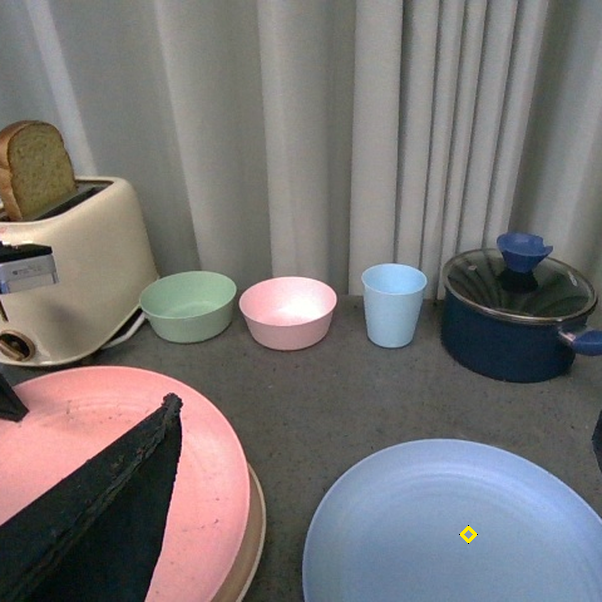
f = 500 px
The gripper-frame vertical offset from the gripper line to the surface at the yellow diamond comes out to 27.0 centimetres down.
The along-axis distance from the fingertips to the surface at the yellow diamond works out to 16.5 centimetres.
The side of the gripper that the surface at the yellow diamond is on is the right.
